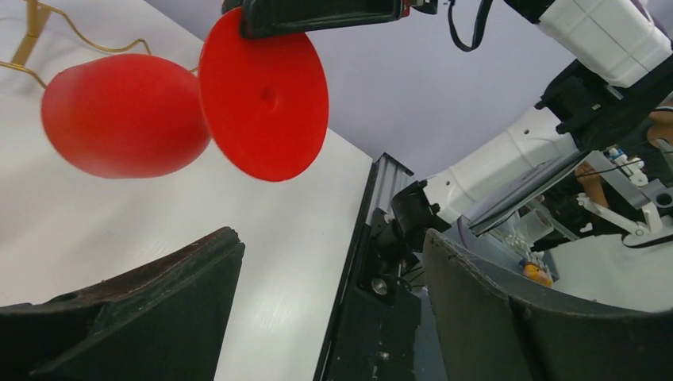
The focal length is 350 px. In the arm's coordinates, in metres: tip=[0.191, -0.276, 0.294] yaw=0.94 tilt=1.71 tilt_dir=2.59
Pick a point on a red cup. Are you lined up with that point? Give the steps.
Red cup: at (101, 110)
Spot straight below the gripper: below the picture
Error right in the picture ~ -0.120 m
Error up in the picture ~ 0.067 m
Picture right, in the arm's axes = (cos(yaw), sin(yaw)) = (cos(0.94), sin(0.94)) = (0.590, 0.808)
Picture up, in the arm's axes = (-sin(yaw), cos(yaw)) = (-0.808, 0.590)
Move = error right * picture right + error up * picture up = -0.120 * (0.590, 0.808) + 0.067 * (-0.808, 0.590) = (-0.125, -0.057) m
Goal = tip + move = (0.191, -0.276) + (-0.125, -0.057) = (0.066, -0.333) m
Length of the move = sqrt((-0.125)**2 + (-0.057)**2) = 0.137 m
Lined up (within 0.02 m)? 0.137 >= 0.02, so no
